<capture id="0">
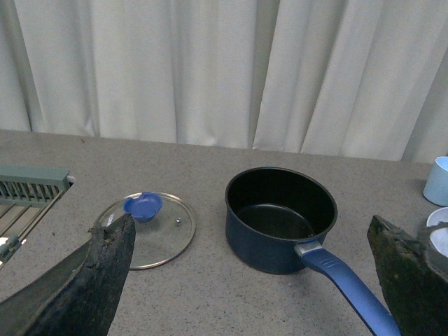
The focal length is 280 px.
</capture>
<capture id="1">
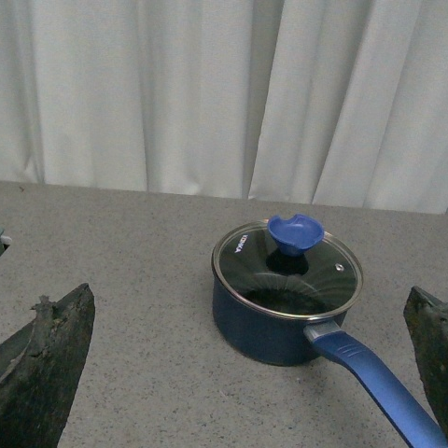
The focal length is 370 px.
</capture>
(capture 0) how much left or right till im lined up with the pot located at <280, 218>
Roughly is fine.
0.09 metres right
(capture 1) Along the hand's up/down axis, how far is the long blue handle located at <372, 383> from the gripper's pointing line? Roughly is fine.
0.18 metres down
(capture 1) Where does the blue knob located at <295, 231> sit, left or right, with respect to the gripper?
Right
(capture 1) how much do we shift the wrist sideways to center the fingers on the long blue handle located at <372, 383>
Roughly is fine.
0.12 metres right
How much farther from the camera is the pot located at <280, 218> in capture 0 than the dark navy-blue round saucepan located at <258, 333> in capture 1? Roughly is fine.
0.12 metres
